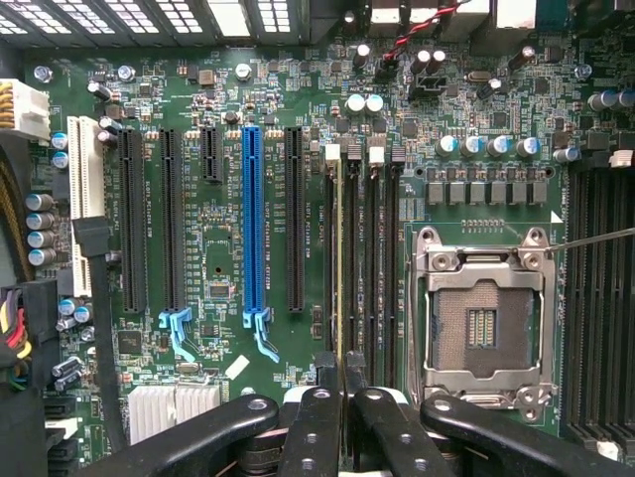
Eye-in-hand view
Taking depth into account, point <344, 233> and point <17, 446> are 17 cm apart.
Seen from the camera, point <301, 15> lies at a depth of 17 cm.
Taking depth into account, point <414, 106> and point <73, 257> are 18 cm apart.
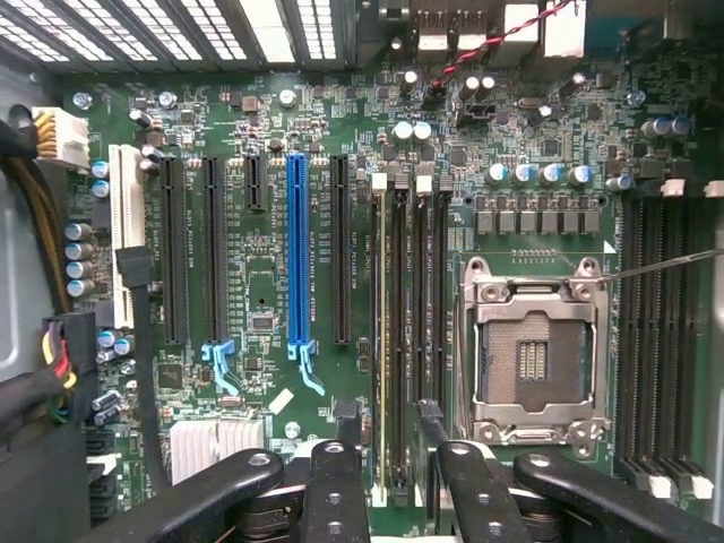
Taking depth into account, point <103, 80> and point <359, 352> are 19 cm apart.
Seen from the camera, point <103, 80> lies at a depth of 22 cm.
Taking depth into account, point <653, 43> and point <635, 86> are 2 cm apart.
